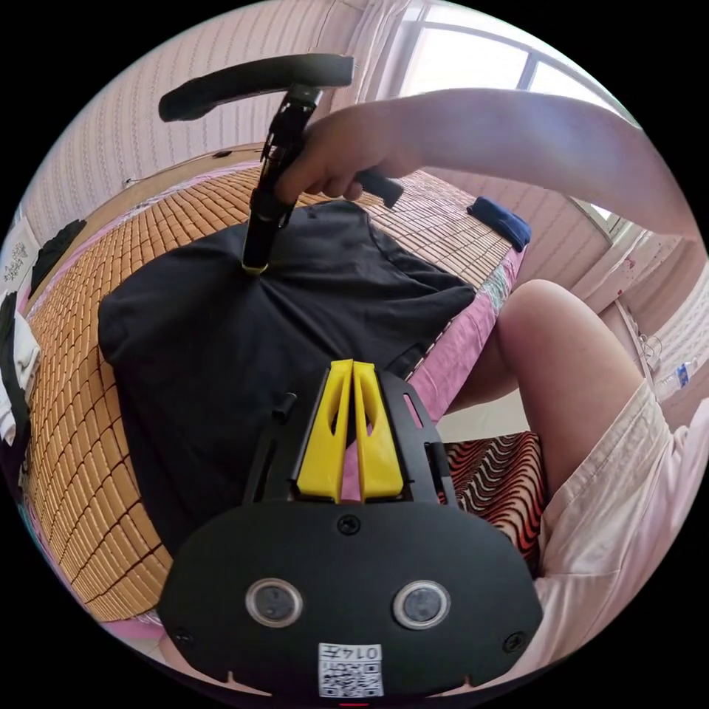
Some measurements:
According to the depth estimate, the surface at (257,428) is 0.171 m from the camera.
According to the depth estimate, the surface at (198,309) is 0.201 m from the camera.
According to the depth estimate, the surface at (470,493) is 0.254 m from the camera.
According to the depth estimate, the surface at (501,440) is 0.296 m from the camera.
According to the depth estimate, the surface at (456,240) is 0.458 m from the camera.
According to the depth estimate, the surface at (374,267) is 0.298 m from the camera.
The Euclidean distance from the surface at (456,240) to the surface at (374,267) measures 0.333 m.
